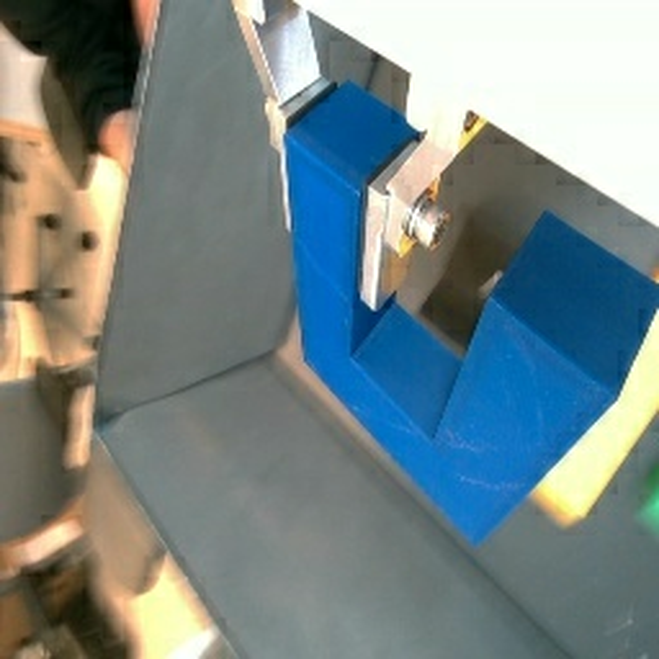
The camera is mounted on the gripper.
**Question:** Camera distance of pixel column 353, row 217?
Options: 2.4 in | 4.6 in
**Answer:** 4.6 in

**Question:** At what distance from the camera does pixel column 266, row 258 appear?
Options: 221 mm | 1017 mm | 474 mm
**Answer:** 474 mm

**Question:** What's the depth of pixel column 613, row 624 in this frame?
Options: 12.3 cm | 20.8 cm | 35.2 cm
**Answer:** 35.2 cm

